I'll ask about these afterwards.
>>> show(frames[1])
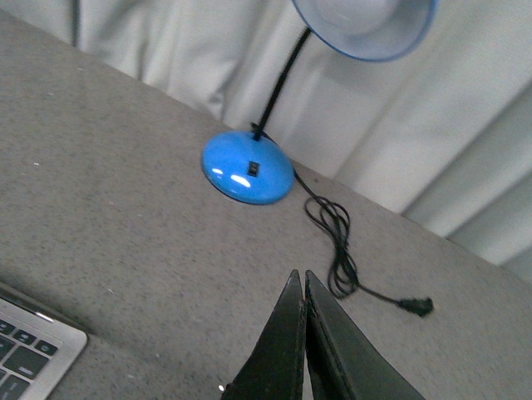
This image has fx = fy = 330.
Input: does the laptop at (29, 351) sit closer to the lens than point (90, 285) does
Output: yes
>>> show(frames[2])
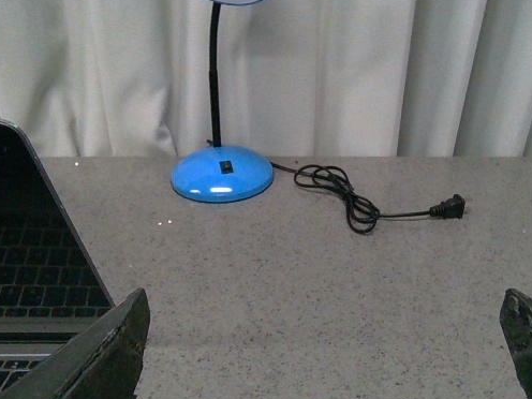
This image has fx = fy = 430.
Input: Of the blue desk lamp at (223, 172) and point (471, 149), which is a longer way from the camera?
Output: point (471, 149)
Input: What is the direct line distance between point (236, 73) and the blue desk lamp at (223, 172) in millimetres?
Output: 149 mm
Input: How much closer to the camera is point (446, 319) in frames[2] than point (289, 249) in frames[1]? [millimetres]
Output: 67 mm
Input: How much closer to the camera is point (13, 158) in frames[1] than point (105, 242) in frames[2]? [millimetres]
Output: 101 mm
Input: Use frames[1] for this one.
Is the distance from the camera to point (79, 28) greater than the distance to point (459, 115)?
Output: yes
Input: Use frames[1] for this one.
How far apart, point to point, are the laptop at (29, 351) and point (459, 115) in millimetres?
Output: 534 mm
